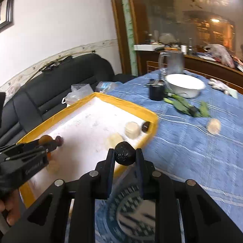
Q: How far does the dark rough-skinned fruit at [125, 153] lie from the point of view of this shot, in mm? Roughly is fine. Number only.
A: 109
Q: What's the camera's distance to the point at [183, 107], in mm? Roughly is fine. Number only.
A: 291
Q: Can you see whether the point at [148, 108] or the blue tablecloth at [209, 159] is farther from the camera?
A: point at [148, 108]
Q: Tell me how far into the scene the point at [150, 127] sits, measured from the camera. [mm] Roughly is fine. Number only.
A: 223
Q: Let me know whether the point at [173, 109] is farther from the camera than 200 mm.
A: Yes
Q: Can you tell how far the point at [98, 30] is from the camera, in mm? Roughly is fine. Number only.
A: 1081
Q: camera to the point at [122, 220] distance pls
[mm] Roughly is fine. Number only.
A: 129
Q: At what distance from the camera does the point at [147, 212] appear, in mm? Roughly is fine. Number only.
A: 133
